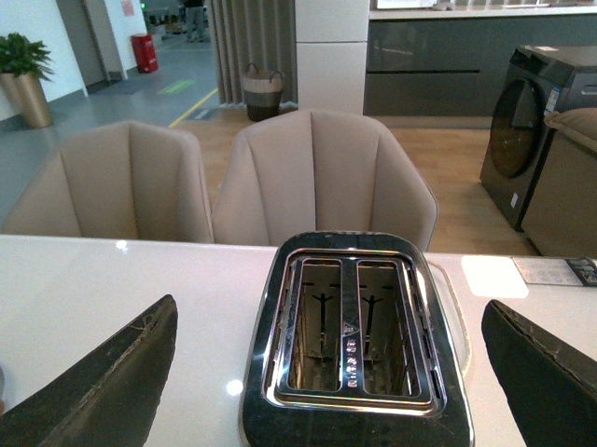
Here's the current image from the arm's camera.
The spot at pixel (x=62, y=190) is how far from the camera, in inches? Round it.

34 in

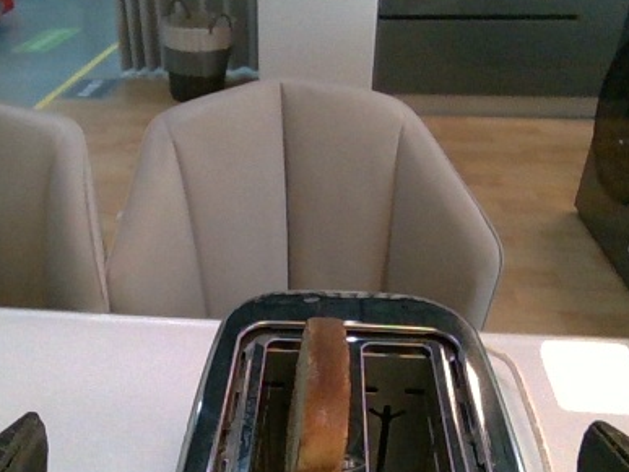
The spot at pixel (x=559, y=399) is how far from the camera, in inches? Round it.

24 in

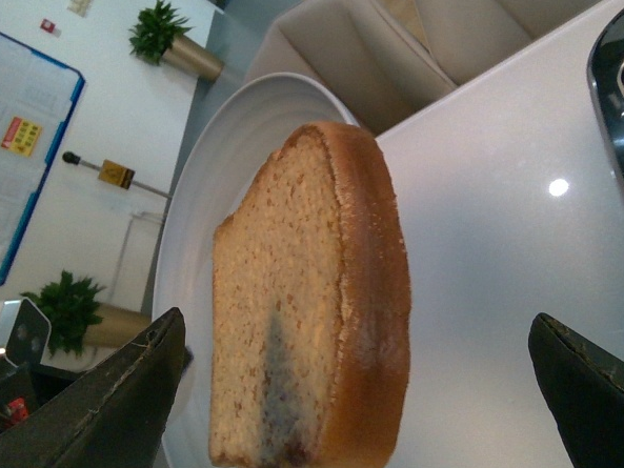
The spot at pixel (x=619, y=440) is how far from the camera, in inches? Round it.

3 in

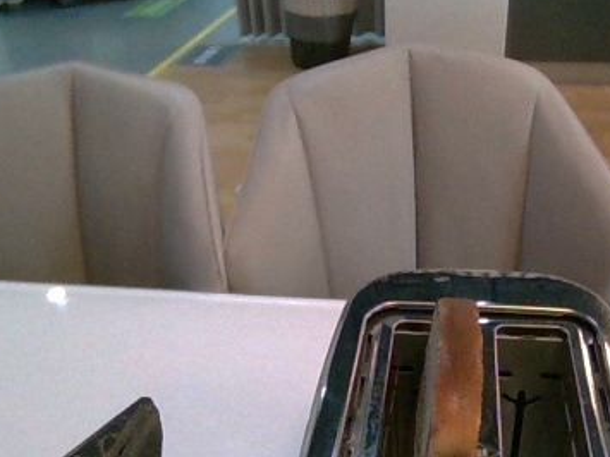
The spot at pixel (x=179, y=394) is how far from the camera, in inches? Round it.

24 in

